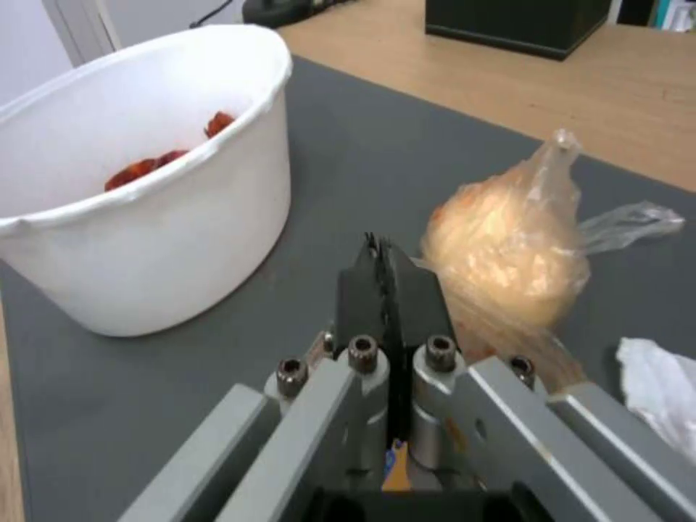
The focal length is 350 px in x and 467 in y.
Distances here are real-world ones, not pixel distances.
**Distance of point x=603, y=133 relative to point x=444, y=333?**
12.2 in

**If you measured straight from point x=128, y=265 to point x=446, y=453 with a ruler, what would you get?**
7.1 in

**What's the camera's distance to point x=444, y=333?**
4.0 in

**Which object lies further away from the lens, point x=603, y=133 or point x=446, y=453?**
point x=603, y=133

**Does the camera see point x=536, y=211 from a shorter distance than point x=176, y=294? (Y/N)**
Y

